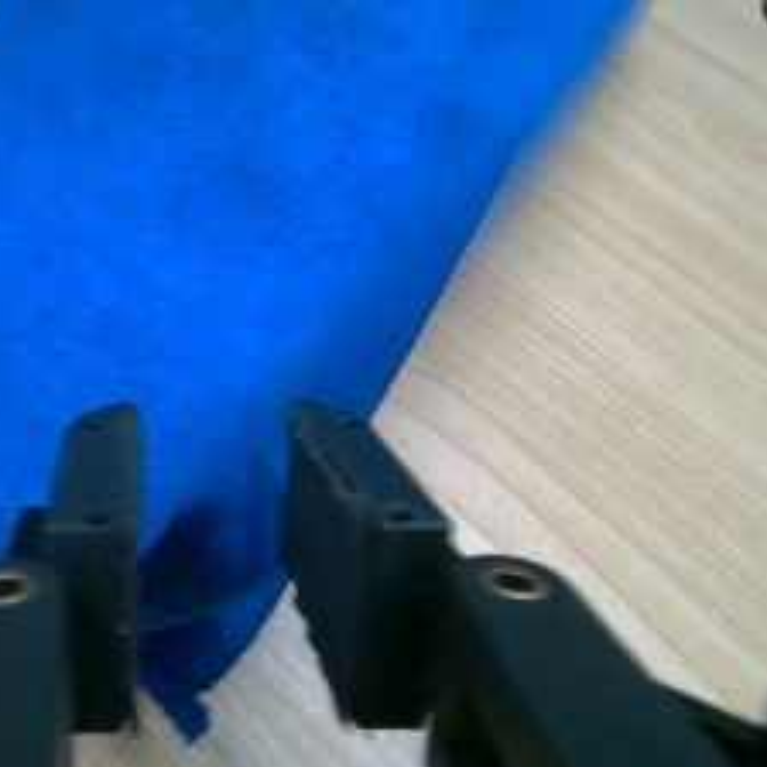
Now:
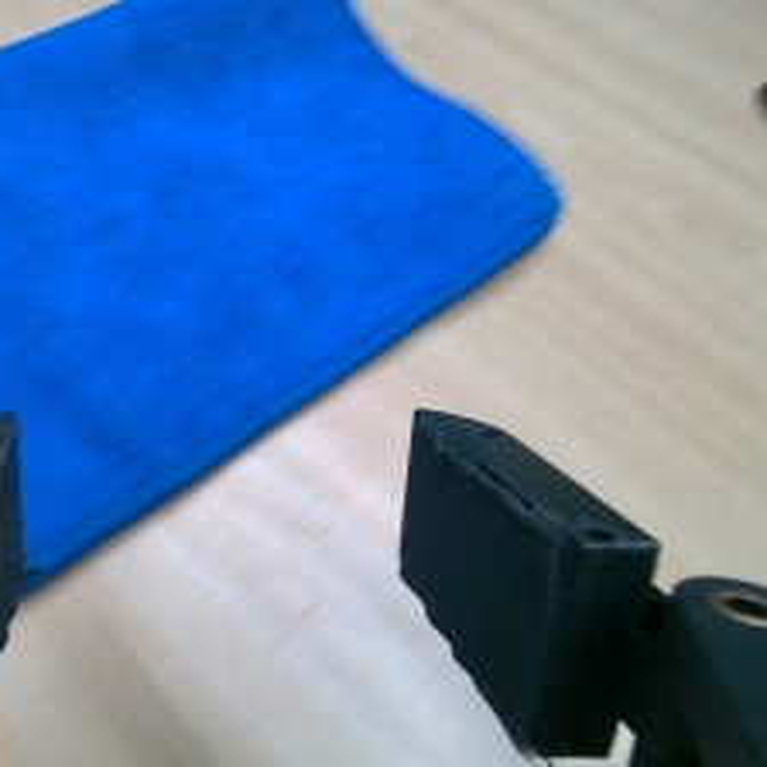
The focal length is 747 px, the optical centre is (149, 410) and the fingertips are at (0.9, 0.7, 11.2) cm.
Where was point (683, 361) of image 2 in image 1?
[723, 270]
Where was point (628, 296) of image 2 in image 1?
[666, 206]
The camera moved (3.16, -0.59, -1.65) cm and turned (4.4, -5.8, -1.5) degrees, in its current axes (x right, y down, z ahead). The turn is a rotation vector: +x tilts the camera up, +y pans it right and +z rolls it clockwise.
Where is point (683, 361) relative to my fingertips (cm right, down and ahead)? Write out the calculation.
Same point in image 1: (723, 270)
Lens distortion: small
Corrected for the turn = (723, 270) rotated by (-4.4, 5.8, 1.5) degrees = (849, 336)
Parallax in x = 849 − 683 = 166 px
Pixels from centre = 849 − 149 = 700 px
Depth = (focal length × move right − pixels from centre × move ahead) / parallax = (747 × 3.16 − 700 × (-1.65)) / 166 = (2360.52 − (-1155)) / 166 = 3515.52 / 166 = 21.2 cm
Right of the camera = (x − centre x) × depth / focal length = (683 − 149) × 21.2 / 747 = 15.2 cm
Down from the camera = (y − centre y) × depth / focal length = (361 − 410) × 21.2 / 747 = -1.4 cm
Offset = (right, down, depth) − fingertips = (15.2, -1.4, 21.2) − (0.9, 0.7, 11.2) = (14.3, -2.1, 10.0) cm
Would closing now pinch that exact spot? no
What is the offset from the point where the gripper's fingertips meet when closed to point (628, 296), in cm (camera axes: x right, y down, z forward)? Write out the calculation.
Same point in image 1: (666, 206)
Lens distortion: small
Corrected for the turn = (666, 206) rotated by (-4.4, 5.8, 1.5) degrees = (781, 268)
Parallax in x = 781 − 628 = 153 px
Pixels from centre = 781 − 149 = 632 px
Depth = (focal length × move right − pixels from centre × move ahead) / parallax = (747 × 3.16 − 632 × (-1.65)) / 153 = (2360.52 − (-1042.8)) / 153 = 3403.32 / 153 = 22.2 cm
Right of the camera ≈ 14.4 cm
Down from the camera ≈ -3.4 cm
Offset = (right, down, depth) − fingertips = (14.4, -3.4, 22.2) − (0.9, 0.7, 11.2) = (13.5, -4.1, 11.0) cm
Would closing now pinch that exact spot? no
